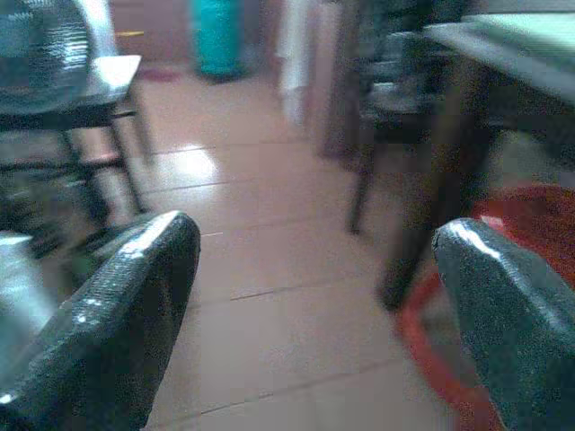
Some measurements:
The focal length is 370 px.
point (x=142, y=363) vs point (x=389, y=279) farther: Point (x=389, y=279)
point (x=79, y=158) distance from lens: 87.3 cm
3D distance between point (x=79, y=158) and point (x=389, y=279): 82.1 cm
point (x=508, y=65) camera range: 51.9 cm
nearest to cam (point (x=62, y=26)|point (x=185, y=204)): Point (x=62, y=26)
